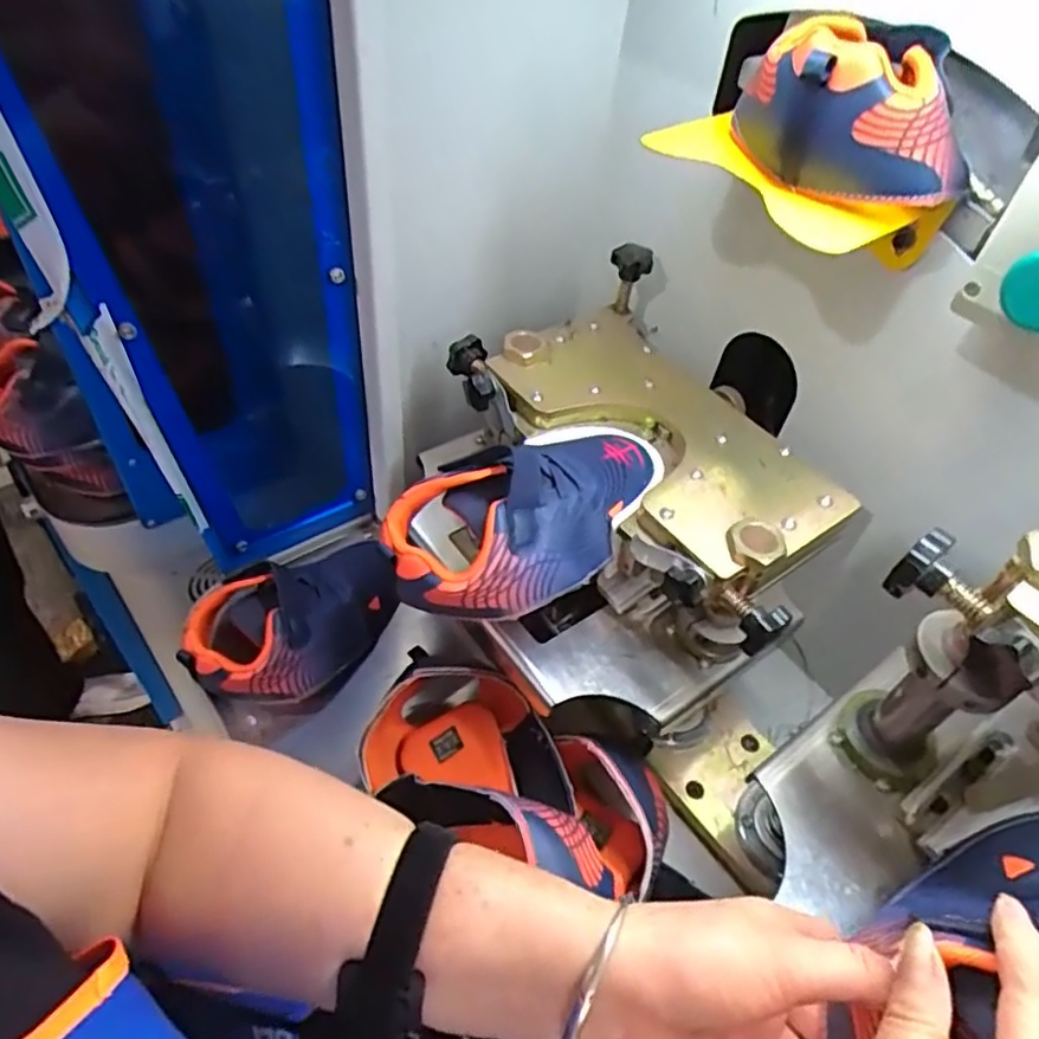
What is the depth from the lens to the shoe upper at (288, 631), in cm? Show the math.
Edge pixels: (177, 655), (399, 603)
Actual size across the view ≈ 20.4 cm
Size in the image = sqrt((399 - 177)^2 + (655 - 603)^2) = 228 px
Focal length ≈ 720 px
Distance from the camera = focal length * actual size / size in the image = 720 * 20.4 / 228 = 64.4 cm
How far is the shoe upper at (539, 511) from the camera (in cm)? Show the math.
Edge pixels: (396, 580), (664, 472)
Actual size across the view ≈ 19.7 cm
Size in the image = sqrt((664 - 396)^2 + (580 - 472)^2) = 289 px
Distance from the camera = focal length * actual size / size in the image = 720 * 19.7 / 289 = 49.1 cm
